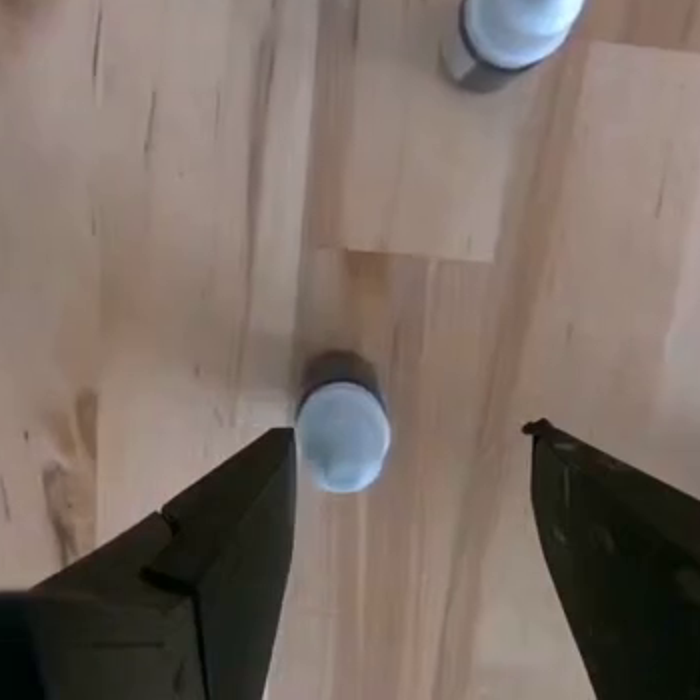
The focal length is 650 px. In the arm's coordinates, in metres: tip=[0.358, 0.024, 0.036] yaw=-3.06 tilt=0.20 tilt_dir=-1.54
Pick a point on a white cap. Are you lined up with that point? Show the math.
White cap: pixel (343, 431)
Where the gripper would land: (402, 391)
Offset right in the picture ≈ -0.013 m
Offset up in the picture ≈ 0.001 m
Picture right, in the arm's axes = (cos(yaw), sin(yaw)) = (cos(-3.06), sin(-3.06)) = (-0.997, -0.082)
Picture up, in the arm's axes = (-sin(yaw), cos(yaw)) = (0.082, -0.997)
Move = offset right × picture right + offset up × picture up = -0.013 × (-0.997, -0.082) + 0.001 × (0.082, -0.997) = (0.013, 0.000) m
Target = tip + move = (0.358, 0.024) + (0.013, 0.000) = (0.371, 0.024) m
Distance to move = √(0.013² + 0.000²) = 0.013 m
Lined up (within 0.02 m)? 0.013 < 0.02, so yes
